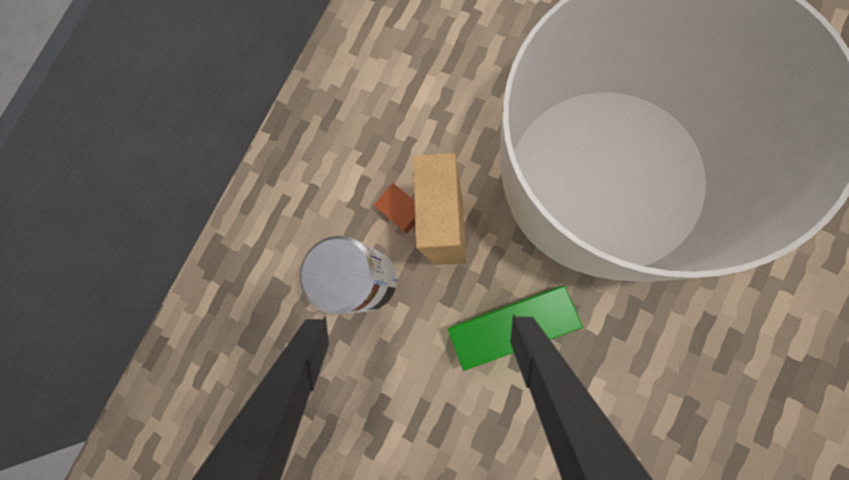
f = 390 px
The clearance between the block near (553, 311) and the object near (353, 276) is 7.6 cm.
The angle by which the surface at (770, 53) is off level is 89°.
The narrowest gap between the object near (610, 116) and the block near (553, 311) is 1.8 cm.
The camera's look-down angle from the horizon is 78°.
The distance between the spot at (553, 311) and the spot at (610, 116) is 24.4 cm.
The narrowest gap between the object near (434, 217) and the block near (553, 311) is 6.1 cm.
